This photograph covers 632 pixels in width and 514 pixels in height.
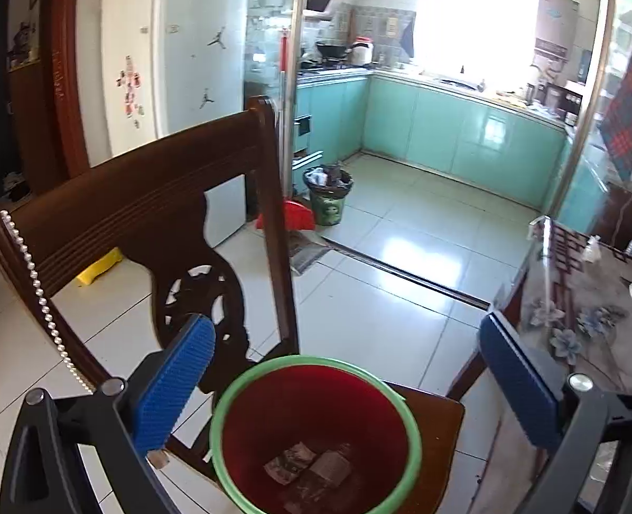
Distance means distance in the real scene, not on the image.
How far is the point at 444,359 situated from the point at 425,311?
0.27 meters

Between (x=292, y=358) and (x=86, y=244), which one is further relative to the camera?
(x=292, y=358)

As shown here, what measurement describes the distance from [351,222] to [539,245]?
141.2cm

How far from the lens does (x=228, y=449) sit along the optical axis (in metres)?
0.35

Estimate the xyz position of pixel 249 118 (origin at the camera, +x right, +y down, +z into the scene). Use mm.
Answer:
(-97, -193, 424)

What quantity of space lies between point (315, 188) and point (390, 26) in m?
2.08

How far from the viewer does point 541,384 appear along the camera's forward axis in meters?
0.07

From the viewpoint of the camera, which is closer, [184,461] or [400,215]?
[184,461]

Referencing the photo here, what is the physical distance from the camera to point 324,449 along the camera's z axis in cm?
50.8

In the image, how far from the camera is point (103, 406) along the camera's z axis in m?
0.06

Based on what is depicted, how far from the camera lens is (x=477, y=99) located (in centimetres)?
205.8

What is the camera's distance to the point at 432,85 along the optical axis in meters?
2.20

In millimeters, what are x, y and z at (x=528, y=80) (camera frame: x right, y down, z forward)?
(1791, -1481, 2035)

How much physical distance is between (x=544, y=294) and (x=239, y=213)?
1.56 m

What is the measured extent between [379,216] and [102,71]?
1810mm

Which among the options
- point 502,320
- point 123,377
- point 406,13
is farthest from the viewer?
point 406,13

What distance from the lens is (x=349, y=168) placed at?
2563 mm

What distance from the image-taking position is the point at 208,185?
1.309 feet

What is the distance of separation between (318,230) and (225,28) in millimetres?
1180

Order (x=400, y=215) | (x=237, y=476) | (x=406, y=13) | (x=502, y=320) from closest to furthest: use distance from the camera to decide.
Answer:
(x=502, y=320), (x=237, y=476), (x=400, y=215), (x=406, y=13)

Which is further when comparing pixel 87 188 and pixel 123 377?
pixel 123 377

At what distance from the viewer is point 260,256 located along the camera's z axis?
164.7 cm

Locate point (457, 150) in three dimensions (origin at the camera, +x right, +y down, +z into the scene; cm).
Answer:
(115.1, -85.4, 237.6)
